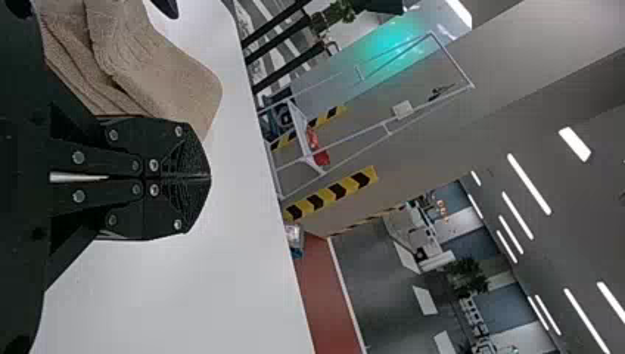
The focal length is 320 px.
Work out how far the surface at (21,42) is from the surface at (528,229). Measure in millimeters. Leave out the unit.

8636

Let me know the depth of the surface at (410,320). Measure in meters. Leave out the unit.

4.777

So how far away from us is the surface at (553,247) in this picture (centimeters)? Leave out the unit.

613.0

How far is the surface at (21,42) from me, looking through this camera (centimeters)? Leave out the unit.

11.0

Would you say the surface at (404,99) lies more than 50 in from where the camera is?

Yes.

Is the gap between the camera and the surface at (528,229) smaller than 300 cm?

No.

